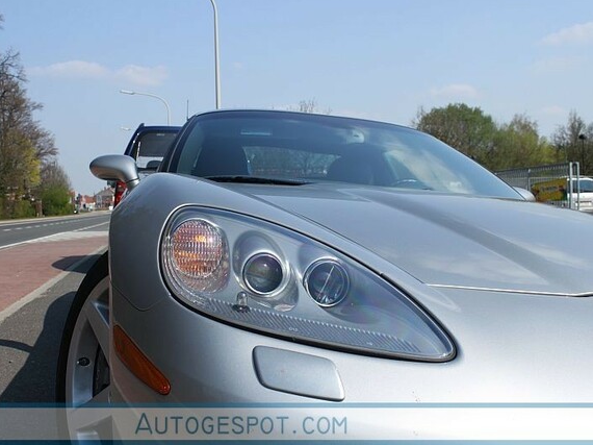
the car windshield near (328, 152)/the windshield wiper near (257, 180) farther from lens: car windshield
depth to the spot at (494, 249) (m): 2.3
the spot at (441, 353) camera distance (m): 2.1
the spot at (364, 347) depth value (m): 2.1
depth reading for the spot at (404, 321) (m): 2.1
